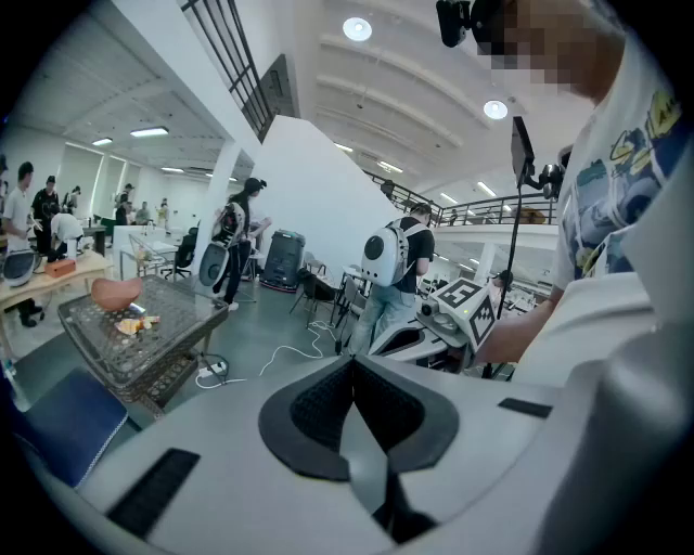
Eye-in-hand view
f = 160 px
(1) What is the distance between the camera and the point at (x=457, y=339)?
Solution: 0.181 m
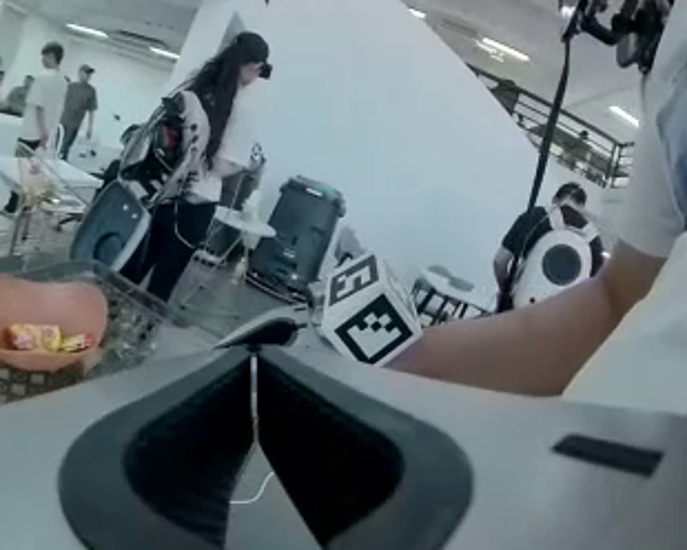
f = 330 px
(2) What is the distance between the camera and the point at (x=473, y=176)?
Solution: 3.488 m
